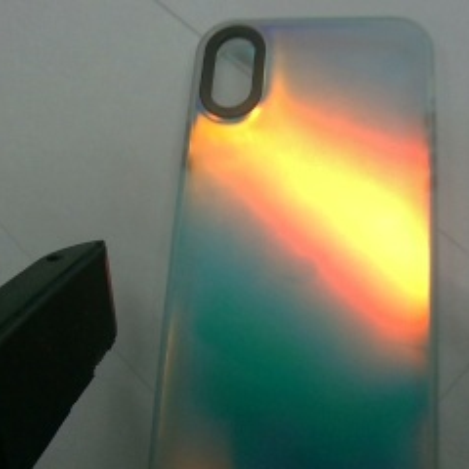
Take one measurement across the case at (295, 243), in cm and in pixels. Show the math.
True size ≈ 7.8 cm
Edges: (172, 243), (432, 243)
Apparent size = 432 - 172 = 260 px
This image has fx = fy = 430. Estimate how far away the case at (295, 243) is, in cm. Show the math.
Distance = focal length * true size / apparent size = 430 * 7.8 / 260 = 12.9 cm
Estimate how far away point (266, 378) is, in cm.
12.1
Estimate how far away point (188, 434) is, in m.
0.119
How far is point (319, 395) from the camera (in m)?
0.119
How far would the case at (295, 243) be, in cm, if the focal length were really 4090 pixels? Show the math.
Distance = focal length * true size / apparent size = 4090 * 7.8 / 260 = 122.7 cm
